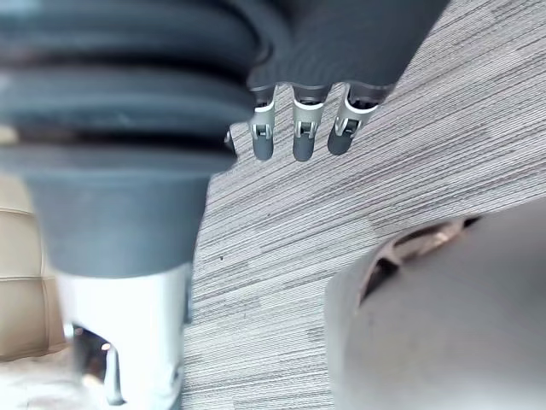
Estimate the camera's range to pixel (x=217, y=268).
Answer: 70.1 cm.
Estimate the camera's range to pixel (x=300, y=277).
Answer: 59.3 cm.
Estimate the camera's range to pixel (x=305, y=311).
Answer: 57.7 cm.
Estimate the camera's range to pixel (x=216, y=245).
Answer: 71.3 cm.
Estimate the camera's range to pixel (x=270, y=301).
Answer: 62.0 cm.
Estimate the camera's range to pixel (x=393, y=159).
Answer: 53.8 cm.
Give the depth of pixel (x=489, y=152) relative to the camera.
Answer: 46.8 cm.
